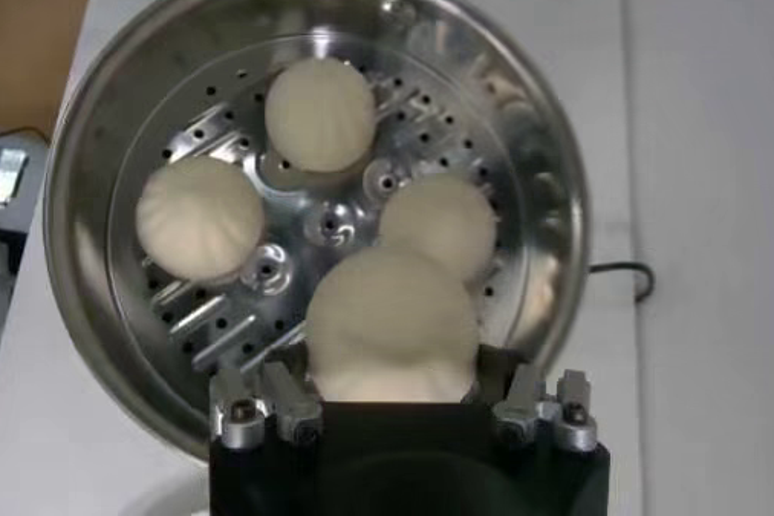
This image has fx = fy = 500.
<question>Estimate the camera's range to the smooth cream-white dough bun at column 320, row 117.
(A) 31.3 centimeters (B) 18.5 centimeters (C) 10.9 centimeters</question>
<answer>(A) 31.3 centimeters</answer>
<question>More than 3 centimeters wide: is that true of the smooth cream-white dough bun at column 320, row 117?
(A) Yes (B) No</question>
<answer>(A) Yes</answer>
